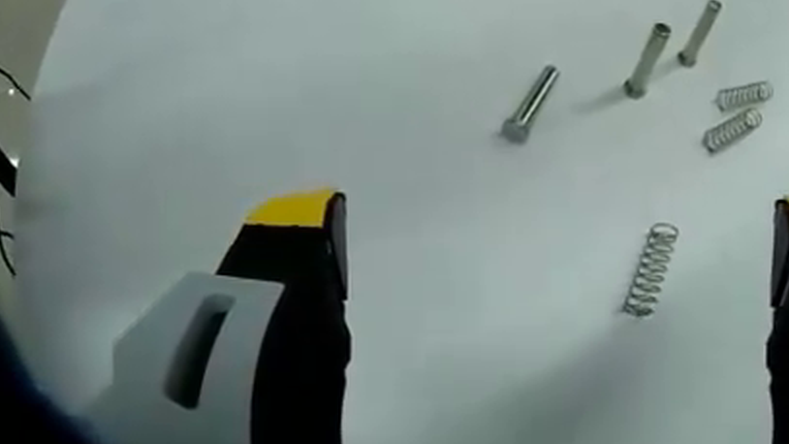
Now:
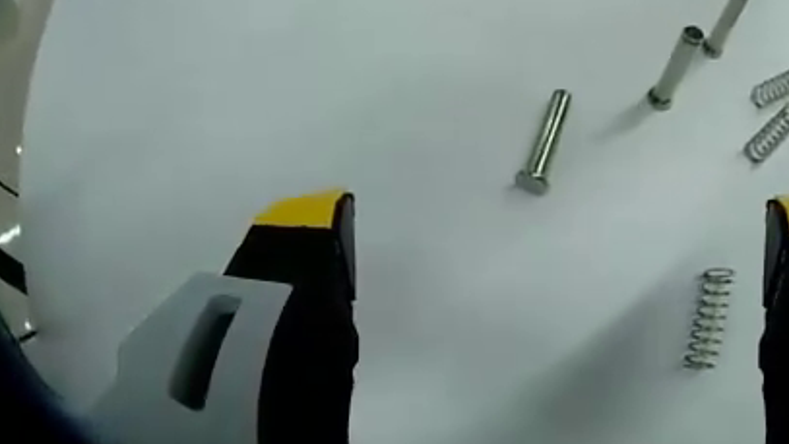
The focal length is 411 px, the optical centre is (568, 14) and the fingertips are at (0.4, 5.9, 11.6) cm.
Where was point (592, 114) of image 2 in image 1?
[575, 91]
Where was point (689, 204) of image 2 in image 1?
[647, 173]
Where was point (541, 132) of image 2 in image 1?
[530, 95]
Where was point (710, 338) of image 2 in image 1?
[652, 287]
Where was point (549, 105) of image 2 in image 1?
[539, 76]
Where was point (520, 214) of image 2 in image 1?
[502, 156]
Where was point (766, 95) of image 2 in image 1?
[729, 101]
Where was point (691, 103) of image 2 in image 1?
[661, 97]
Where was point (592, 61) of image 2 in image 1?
[581, 52]
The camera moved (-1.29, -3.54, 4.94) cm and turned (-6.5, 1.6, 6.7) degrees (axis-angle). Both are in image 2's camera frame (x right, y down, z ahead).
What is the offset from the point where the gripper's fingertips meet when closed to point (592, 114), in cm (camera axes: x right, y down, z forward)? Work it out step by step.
Same point in image 1: (575, 91)
Lens distortion: small
With the camera's turn undone = (575, 91) rotated by (6.5, -1.6, -6.7) degrees = (570, 43)
Shift in y = 43 − 114 = -71 px
Pixels from centre = 43 − 14 = 29 px
Depth = (focal length × move down − pixels from centre × move ahead) ÷ shift = (411 × (-3.54) − 29 × 4.94) ÷ (-71) = (-1454.94 − 143.26) ÷ (-71) = -1598.2 ÷ (-71) = 22.5 cm
Right of the camera ≈ 1.3 cm
Down from the camera ≈ 5.6 cm
Offset = (right, down, depth) − fingertips = (1.3, 5.6, 22.5) − (0.4, 5.9, 11.6) = (0.9, -0.3, 10.9) cm
Would closing now pinch that exact spot? no
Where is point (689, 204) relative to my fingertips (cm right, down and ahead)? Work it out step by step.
Same point in image 1: (647, 173)
Lens distortion: too large to triangulate
Depth ≈ 19.1 cm
Right of the camera ≈ 6.3 cm
Down from the camera ≈ 9.9 cm
Offset = (right, down, depth) − fingertips = (6.3, 9.9, 19.1) − (0.4, 5.9, 11.6) = (5.9, 4.0, 7.5) cm
Would closing now pinch that exact spot? no
